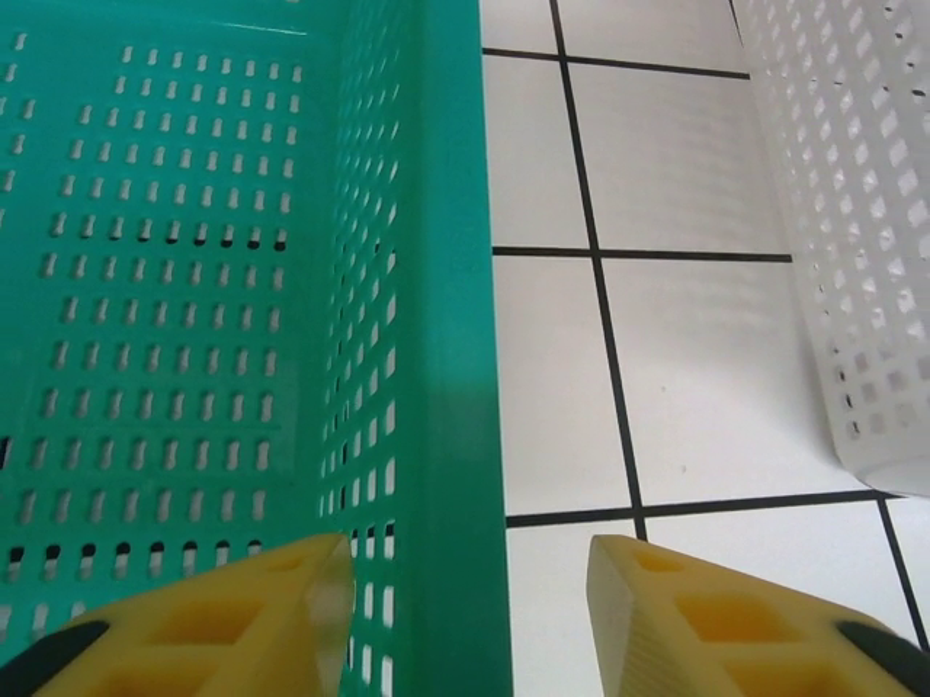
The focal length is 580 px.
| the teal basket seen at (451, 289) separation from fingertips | 4.5 centimetres |
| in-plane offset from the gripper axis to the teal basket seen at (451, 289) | left: 0.3 centimetres / up: 3.9 centimetres |
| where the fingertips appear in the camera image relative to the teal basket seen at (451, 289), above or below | below |
